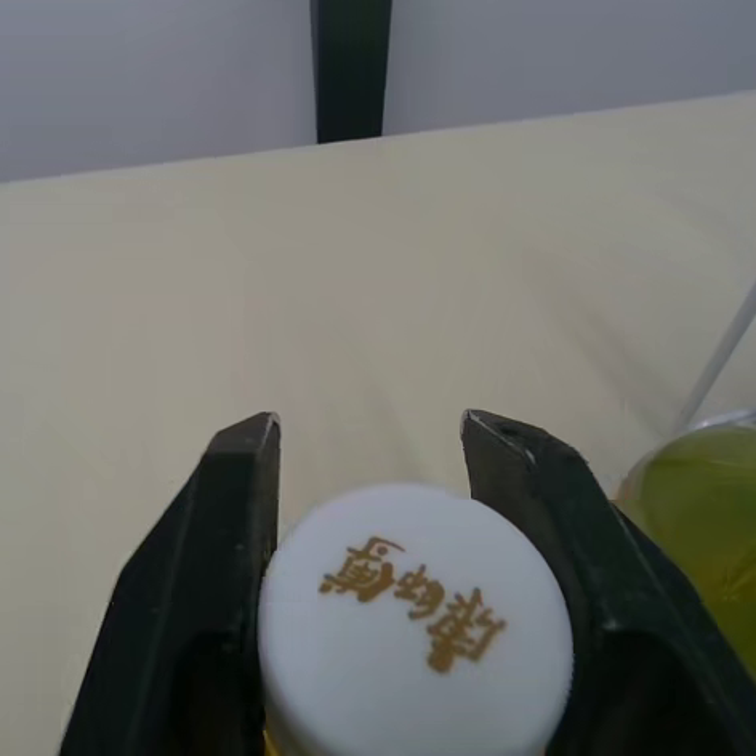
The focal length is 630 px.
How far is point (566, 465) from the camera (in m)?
0.08
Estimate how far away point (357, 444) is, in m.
0.27
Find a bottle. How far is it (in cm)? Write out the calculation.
Position in the image: (415, 635)
Edges: (258, 620), (567, 620)
Apparent span = 567 − 258 = 309 px
Real span ≈ 3.1 cm
Distance from the camera = focal length × real span / apparent span = 630 × 3.1 / 309 = 6.3 cm
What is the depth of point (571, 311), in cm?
32.9
